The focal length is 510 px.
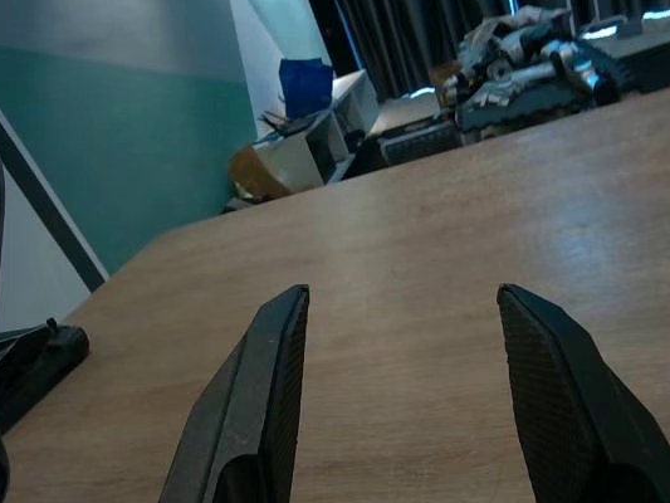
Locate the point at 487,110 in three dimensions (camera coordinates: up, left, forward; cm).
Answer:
(43.3, -46.7, 155.1)

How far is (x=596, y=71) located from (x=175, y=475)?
159.2 centimetres

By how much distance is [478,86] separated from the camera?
5.677ft

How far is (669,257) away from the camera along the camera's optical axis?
0.954 feet

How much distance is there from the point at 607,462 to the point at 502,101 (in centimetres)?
160.9

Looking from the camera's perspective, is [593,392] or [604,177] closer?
[593,392]

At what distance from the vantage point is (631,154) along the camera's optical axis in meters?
0.424

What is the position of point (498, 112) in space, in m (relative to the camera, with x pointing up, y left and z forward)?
(0.417, -0.492, 1.521)

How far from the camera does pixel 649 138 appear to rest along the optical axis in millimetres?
437

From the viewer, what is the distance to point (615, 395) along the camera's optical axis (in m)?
0.073

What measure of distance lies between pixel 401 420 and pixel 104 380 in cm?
28.8

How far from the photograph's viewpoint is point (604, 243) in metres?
0.328

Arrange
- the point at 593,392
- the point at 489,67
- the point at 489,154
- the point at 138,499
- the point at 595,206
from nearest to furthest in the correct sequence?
the point at 593,392
the point at 138,499
the point at 595,206
the point at 489,154
the point at 489,67

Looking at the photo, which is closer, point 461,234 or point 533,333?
point 533,333

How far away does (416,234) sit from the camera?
17.70 inches

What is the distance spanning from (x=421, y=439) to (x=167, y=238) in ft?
1.991

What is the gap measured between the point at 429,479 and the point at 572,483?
0.165m

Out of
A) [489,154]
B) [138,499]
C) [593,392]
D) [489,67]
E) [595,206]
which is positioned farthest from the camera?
[489,67]

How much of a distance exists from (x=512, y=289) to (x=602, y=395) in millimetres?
33

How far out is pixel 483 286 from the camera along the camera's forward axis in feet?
1.110

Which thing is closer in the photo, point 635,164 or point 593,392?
point 593,392

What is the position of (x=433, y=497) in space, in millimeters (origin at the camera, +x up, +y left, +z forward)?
(-103, -41, 216)

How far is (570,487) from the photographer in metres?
0.074
